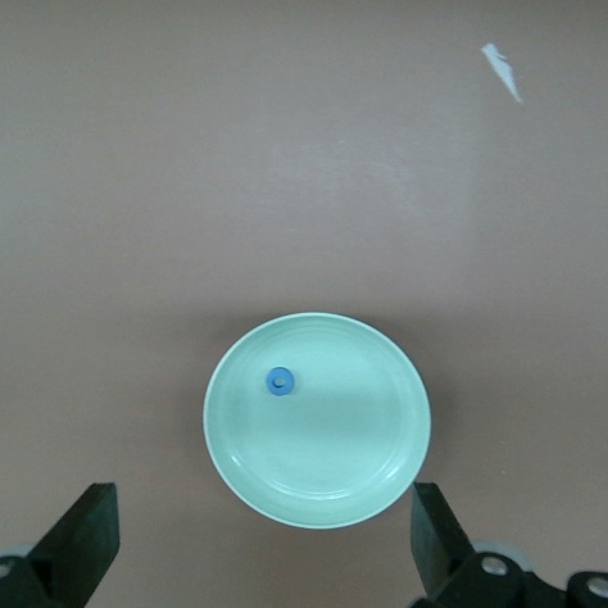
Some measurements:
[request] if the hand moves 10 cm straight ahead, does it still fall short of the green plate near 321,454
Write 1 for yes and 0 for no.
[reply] 1
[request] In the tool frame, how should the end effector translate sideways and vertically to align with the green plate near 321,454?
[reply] 1.2 in to the right; 3.9 in down
